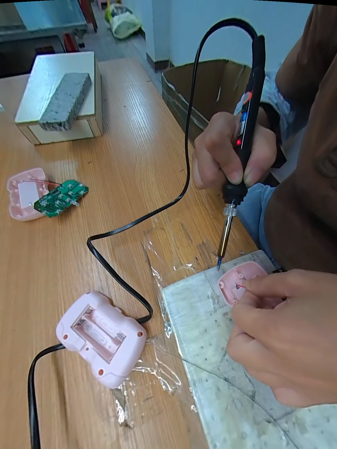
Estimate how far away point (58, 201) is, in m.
0.25
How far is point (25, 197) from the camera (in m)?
0.25
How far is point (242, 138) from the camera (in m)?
0.15
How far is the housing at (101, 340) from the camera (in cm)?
16.8
